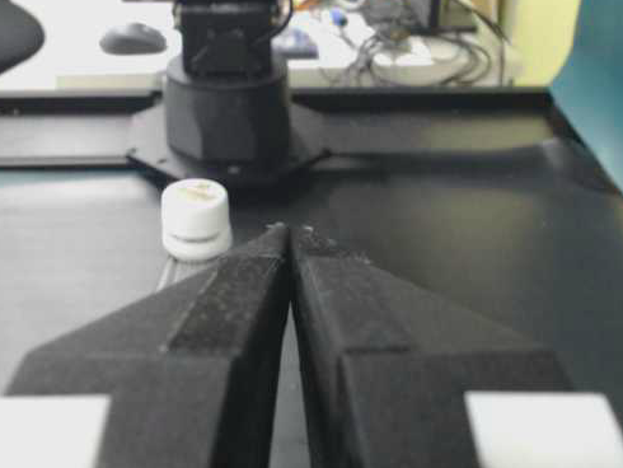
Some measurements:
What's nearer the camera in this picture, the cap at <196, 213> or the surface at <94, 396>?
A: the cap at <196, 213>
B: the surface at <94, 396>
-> B
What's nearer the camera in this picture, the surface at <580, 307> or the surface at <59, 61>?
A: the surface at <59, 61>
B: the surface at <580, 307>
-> B
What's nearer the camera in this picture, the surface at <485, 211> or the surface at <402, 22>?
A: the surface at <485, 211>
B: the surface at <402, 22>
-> A
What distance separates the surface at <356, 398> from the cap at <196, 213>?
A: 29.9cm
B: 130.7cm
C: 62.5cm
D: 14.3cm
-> A
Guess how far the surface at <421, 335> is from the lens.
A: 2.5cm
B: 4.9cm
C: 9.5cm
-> C
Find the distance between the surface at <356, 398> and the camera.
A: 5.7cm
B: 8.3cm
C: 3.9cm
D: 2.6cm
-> B
